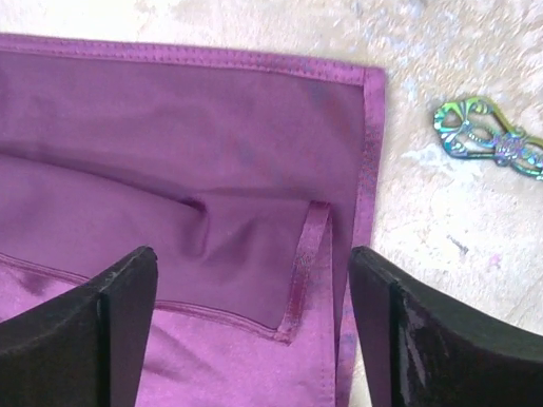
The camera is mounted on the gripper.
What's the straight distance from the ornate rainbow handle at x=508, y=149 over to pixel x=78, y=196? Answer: Approx. 19.1cm
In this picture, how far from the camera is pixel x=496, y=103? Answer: Approx. 18.8cm
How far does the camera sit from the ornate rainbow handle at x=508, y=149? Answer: Approx. 19.1cm
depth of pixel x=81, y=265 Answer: Approx. 22.6cm
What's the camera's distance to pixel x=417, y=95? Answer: Approx. 19.0cm
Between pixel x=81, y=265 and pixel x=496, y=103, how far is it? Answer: Approx. 20.3cm
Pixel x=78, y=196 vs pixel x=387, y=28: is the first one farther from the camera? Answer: Yes
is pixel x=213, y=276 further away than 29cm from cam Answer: No
